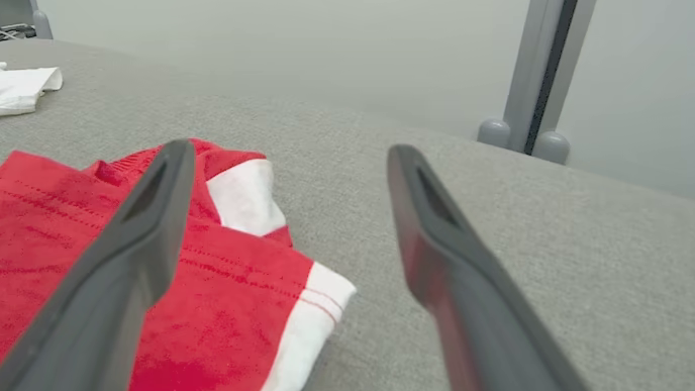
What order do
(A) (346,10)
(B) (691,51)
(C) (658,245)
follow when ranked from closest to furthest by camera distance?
1. (C) (658,245)
2. (B) (691,51)
3. (A) (346,10)

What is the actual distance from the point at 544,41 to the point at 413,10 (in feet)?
0.53

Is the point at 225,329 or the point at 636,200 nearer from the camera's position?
the point at 225,329

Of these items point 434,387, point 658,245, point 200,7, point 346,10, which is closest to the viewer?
point 434,387

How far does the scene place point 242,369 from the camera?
0.17 meters

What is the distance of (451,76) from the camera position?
0.66 m

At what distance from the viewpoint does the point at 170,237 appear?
8.6 centimetres

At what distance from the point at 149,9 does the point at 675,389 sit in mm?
881

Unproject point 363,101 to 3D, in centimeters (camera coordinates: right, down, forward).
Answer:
(2.3, -14.2, 73.6)

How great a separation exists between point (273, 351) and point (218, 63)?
73.1 centimetres

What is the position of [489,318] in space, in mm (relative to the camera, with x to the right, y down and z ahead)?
(20, 17, 74)

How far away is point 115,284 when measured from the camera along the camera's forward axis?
0.234 feet

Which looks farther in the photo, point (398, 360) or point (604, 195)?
point (604, 195)

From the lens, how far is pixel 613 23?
54.6 cm

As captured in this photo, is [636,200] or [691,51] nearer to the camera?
[636,200]

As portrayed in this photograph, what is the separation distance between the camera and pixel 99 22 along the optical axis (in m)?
0.90

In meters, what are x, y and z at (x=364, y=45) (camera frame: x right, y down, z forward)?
(0.024, -0.212, 0.684)

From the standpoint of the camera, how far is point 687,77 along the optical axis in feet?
1.79

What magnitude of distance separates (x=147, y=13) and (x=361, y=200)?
71.9cm

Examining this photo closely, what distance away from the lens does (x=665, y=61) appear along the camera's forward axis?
1.788 ft

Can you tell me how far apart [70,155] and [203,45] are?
539mm

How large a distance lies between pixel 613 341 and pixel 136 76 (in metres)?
0.44

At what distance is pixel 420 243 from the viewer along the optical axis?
0.284 feet
